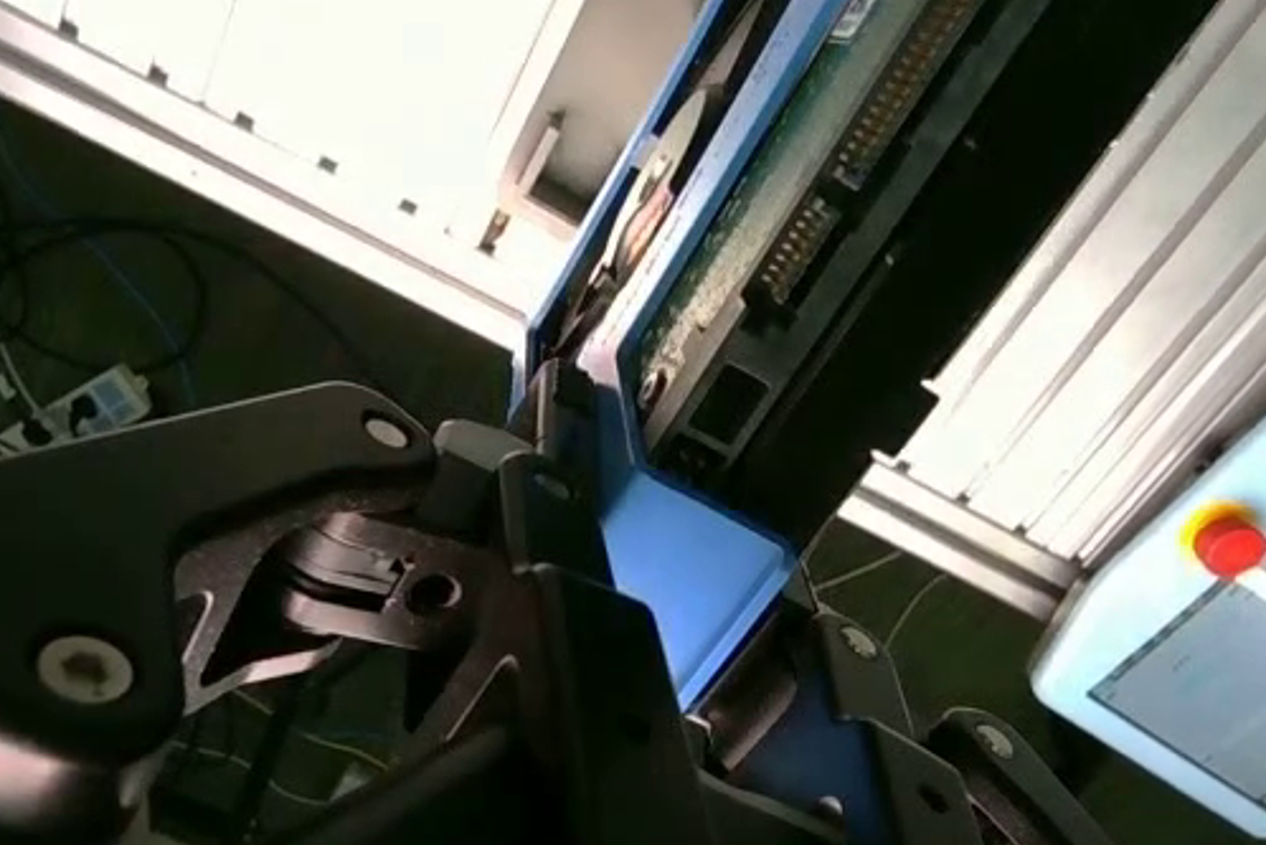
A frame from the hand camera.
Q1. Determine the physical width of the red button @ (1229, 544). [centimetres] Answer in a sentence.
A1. The physical width of the red button @ (1229, 544) comes out to 2.9 centimetres.

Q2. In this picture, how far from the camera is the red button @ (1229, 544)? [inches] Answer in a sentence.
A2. The red button @ (1229, 544) sits 18.9 inches from the camera.

